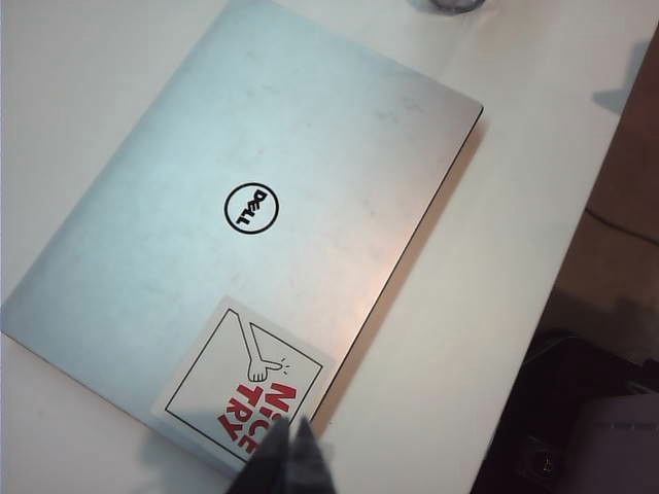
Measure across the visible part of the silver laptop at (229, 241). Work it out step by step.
Real span ≈ 31.8 cm
Edge pixels: (128, 411), (349, 43)
Apparent span = √((349 − 128)² + (411 − 43)²) = 429 px
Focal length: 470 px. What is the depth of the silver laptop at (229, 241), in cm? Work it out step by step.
Depth = focal length × real span ÷ apparent span = 470 × 31.8 ÷ 429 = 34.8 cm
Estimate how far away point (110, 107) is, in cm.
38.9
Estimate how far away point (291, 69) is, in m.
0.374
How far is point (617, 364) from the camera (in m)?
0.915
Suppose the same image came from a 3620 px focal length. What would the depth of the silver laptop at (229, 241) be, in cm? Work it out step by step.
Depth = focal length × real span ÷ apparent span = 3620 × 31.8 ÷ 429 = 268.3 cm
